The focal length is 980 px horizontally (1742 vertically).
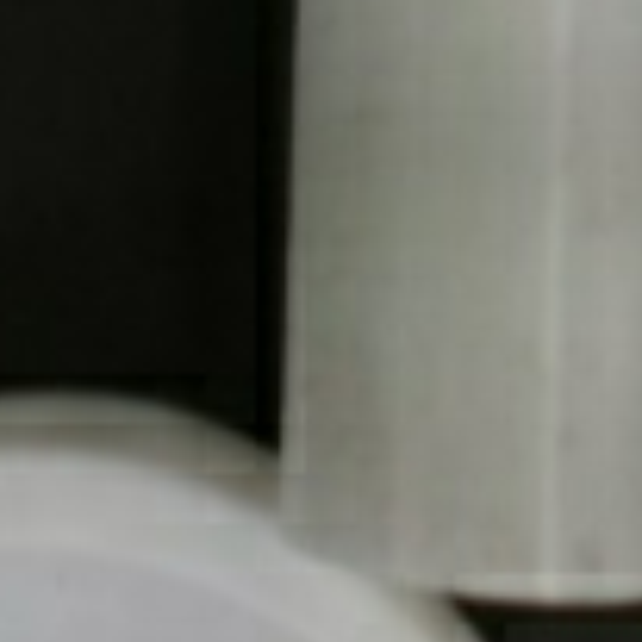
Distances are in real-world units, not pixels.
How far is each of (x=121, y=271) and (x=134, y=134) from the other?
0.010 m

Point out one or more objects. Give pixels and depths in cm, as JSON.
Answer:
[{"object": "post", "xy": [489, 202], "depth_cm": 8.9}]

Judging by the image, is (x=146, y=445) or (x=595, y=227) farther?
(x=146, y=445)

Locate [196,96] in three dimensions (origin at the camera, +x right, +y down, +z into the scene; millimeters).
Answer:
(-16, -17, 130)

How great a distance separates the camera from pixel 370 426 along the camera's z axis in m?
0.093

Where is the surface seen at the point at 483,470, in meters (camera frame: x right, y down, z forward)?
(0.015, 0.008, 0.089)

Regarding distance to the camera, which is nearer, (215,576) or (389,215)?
(389,215)

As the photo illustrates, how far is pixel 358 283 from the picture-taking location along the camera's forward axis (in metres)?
0.094

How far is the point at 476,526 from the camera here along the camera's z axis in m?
0.089

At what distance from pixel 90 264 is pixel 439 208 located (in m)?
0.058

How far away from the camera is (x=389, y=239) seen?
92mm

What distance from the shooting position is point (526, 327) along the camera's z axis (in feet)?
0.292

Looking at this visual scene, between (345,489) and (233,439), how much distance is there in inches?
1.49

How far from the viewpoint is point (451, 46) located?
0.090m

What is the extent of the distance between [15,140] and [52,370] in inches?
0.70

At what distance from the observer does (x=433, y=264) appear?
9.0 cm

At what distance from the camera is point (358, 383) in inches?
3.71
